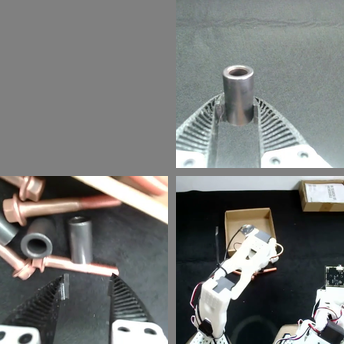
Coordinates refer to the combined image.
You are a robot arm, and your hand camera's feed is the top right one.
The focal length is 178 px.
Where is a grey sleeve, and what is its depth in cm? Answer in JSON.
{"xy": [238, 92], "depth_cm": 11.2}
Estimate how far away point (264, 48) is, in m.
0.29
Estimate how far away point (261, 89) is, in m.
0.26
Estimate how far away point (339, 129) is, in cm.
29.1
